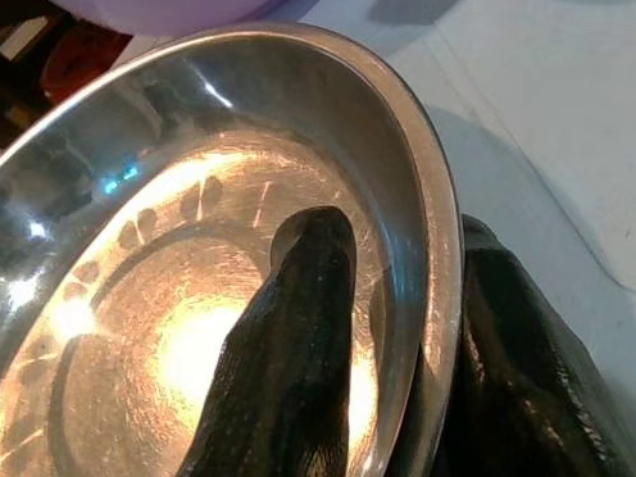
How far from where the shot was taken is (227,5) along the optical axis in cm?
17.3

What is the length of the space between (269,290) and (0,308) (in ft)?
0.44

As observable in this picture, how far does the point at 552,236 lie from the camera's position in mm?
102

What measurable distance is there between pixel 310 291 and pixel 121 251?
116 millimetres

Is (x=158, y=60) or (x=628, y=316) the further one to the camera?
(x=158, y=60)

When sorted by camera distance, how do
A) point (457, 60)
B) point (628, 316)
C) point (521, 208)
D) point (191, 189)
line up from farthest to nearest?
point (191, 189) → point (457, 60) → point (521, 208) → point (628, 316)

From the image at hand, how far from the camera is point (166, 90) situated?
160mm

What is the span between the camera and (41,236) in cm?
17.6

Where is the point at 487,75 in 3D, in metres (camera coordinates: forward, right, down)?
(0.128, 0.043, -0.042)

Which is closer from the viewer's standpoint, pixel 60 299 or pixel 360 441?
pixel 360 441

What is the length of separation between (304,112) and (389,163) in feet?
0.12

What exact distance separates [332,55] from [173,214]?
0.08 m

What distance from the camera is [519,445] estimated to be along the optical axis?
6.1 cm

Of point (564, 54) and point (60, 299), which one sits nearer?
point (564, 54)

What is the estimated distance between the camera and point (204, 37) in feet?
0.47

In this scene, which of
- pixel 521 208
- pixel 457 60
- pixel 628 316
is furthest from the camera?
pixel 457 60

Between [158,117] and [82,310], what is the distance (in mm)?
65

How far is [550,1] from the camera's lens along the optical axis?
131 mm

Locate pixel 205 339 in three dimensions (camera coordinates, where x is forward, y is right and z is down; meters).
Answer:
(0.133, -0.028, 0.025)

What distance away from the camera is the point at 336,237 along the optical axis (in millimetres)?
86

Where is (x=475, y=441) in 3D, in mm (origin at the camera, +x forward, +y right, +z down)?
(69, 21, 27)

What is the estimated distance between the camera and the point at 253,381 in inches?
2.46

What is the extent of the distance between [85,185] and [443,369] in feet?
0.49
